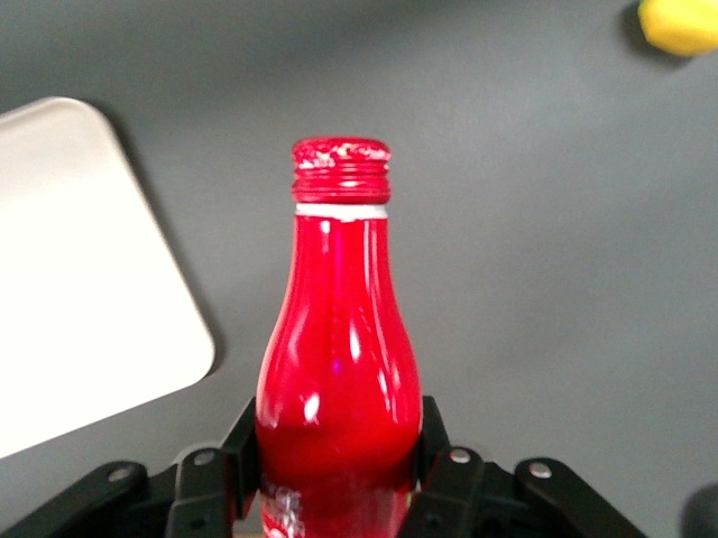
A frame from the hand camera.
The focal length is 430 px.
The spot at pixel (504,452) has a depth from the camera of 43.7 cm.
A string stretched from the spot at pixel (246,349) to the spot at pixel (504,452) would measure 27.8 cm.
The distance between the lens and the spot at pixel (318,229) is 11.5 cm.
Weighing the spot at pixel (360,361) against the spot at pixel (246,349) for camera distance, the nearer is the spot at pixel (360,361).
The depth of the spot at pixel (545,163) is 38.9 cm.
